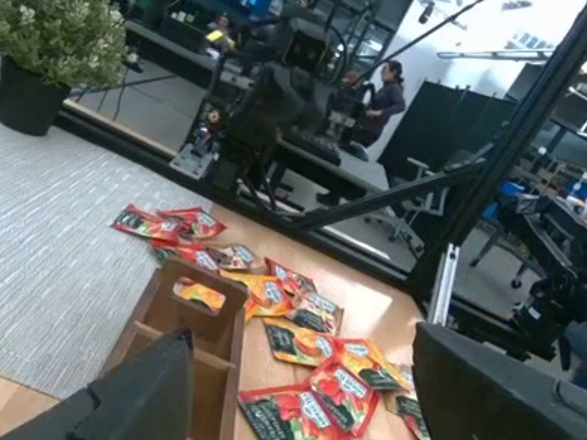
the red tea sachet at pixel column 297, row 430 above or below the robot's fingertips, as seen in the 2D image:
below
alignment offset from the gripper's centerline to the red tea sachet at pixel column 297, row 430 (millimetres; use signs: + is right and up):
(20, -189)
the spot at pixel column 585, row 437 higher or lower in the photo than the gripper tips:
lower
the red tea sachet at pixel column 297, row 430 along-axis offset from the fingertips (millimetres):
194
